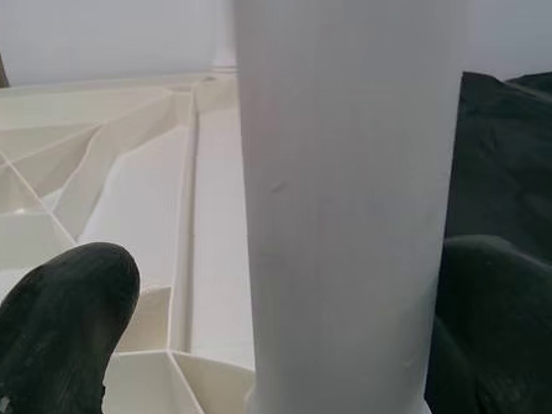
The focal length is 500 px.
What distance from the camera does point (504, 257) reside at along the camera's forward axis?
0.08 m

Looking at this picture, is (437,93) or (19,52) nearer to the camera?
(437,93)

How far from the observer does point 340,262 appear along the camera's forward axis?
0.238 ft

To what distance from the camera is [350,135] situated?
0.07 meters

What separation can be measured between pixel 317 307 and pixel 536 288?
0.03 meters

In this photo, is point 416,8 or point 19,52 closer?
point 416,8

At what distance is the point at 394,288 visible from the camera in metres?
0.08

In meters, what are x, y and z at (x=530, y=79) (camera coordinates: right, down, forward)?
(0.274, -0.137, 0.561)

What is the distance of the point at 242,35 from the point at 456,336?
5.7 cm

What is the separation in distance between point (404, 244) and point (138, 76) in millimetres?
474

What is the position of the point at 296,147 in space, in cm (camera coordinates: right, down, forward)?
(0.3, -0.8, 6.9)

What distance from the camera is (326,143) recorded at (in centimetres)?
6.7

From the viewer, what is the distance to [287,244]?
75mm

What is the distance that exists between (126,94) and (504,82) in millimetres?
404

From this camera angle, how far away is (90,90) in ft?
1.63

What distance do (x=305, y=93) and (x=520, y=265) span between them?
40 mm

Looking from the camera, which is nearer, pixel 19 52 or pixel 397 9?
pixel 397 9

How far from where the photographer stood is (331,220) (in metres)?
0.07

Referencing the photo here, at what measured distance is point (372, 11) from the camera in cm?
6.1

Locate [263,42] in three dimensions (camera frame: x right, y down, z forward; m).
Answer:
(-0.002, -0.022, 0.068)

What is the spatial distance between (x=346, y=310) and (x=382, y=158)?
0.078ft
